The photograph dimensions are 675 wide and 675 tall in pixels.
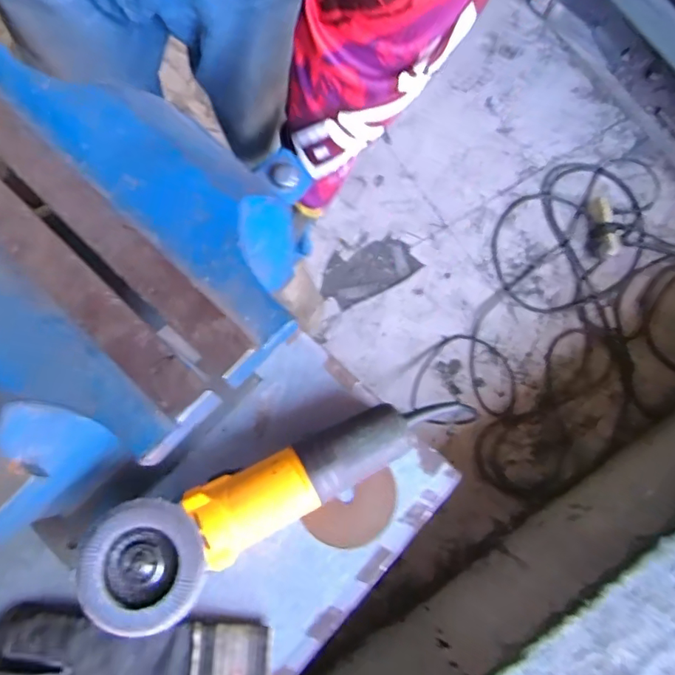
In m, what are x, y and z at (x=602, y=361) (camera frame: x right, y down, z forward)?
(0.572, 0.052, 1.080)

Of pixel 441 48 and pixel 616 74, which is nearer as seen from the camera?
pixel 441 48

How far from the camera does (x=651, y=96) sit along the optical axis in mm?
1214

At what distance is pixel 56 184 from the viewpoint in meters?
0.268

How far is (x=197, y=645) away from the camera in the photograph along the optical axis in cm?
43.6

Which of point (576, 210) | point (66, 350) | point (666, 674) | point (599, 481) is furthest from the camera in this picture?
point (576, 210)

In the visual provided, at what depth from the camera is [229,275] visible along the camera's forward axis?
27.7 centimetres

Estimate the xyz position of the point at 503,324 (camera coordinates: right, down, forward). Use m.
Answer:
(0.360, -0.028, 1.087)

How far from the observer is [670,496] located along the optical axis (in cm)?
71.7

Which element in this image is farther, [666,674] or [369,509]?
[666,674]

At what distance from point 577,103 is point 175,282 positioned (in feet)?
4.231

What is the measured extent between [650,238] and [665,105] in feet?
1.122

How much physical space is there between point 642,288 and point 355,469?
965 millimetres

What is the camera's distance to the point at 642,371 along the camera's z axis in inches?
44.10

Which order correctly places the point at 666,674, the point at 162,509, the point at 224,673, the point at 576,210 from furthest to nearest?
1. the point at 576,210
2. the point at 666,674
3. the point at 224,673
4. the point at 162,509

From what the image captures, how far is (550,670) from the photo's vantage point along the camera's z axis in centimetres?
60.9

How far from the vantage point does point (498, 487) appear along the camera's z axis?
3.299 feet

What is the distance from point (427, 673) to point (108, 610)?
0.530 meters

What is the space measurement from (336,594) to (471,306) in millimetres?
753

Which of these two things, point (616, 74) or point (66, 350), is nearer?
point (66, 350)

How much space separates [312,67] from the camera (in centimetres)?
37.9

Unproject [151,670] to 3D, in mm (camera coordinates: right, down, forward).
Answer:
(-160, 287, 432)

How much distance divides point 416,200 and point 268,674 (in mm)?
971
